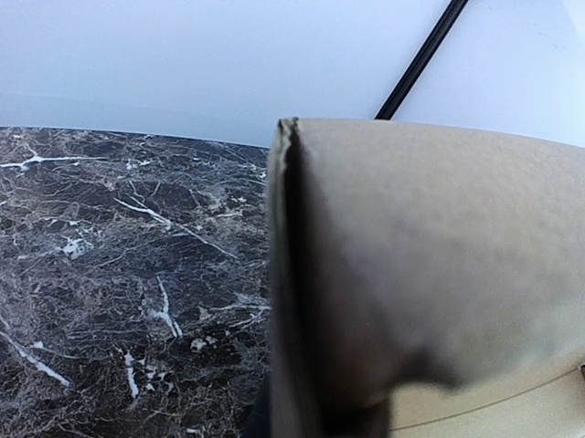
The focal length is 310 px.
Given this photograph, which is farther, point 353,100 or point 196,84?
point 353,100

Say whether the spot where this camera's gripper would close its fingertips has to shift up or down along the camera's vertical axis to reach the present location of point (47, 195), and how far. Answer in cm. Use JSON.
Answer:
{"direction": "up", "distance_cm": 8.2}

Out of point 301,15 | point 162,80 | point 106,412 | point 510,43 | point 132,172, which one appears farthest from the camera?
point 510,43

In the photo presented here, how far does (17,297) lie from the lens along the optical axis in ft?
0.649

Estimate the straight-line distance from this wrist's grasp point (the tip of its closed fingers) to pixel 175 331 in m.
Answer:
0.205

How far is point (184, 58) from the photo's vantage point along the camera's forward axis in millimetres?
456

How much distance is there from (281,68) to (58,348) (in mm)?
581

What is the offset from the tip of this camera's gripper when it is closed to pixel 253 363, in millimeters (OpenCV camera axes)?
(-32, 83, 185)

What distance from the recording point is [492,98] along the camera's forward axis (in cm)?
62.3

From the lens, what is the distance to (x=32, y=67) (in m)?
0.314

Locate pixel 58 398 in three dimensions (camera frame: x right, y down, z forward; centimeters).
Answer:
(-16.9, 13.3, 16.4)

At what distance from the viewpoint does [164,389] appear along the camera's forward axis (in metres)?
0.218

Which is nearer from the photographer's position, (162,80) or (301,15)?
(162,80)

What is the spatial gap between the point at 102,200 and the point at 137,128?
0.716 feet

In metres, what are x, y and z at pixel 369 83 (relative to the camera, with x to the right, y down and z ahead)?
(0.217, -0.349, 0.729)

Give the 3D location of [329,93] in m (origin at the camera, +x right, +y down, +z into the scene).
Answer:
(0.105, -0.296, 0.686)

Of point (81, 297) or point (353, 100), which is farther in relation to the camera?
point (353, 100)

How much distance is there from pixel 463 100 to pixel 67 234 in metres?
0.865

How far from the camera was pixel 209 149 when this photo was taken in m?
0.548

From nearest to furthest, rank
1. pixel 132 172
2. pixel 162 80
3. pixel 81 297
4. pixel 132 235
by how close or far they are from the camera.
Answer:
pixel 81 297
pixel 132 235
pixel 132 172
pixel 162 80

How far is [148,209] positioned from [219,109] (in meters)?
0.290

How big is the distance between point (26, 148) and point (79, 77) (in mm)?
138

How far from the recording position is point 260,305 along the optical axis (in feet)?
1.110

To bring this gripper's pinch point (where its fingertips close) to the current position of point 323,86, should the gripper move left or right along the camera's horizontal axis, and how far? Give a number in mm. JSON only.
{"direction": "right", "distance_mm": 84}

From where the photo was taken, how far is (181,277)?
1.027ft

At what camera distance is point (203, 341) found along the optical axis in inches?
10.64

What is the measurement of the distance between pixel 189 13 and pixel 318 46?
0.281 m
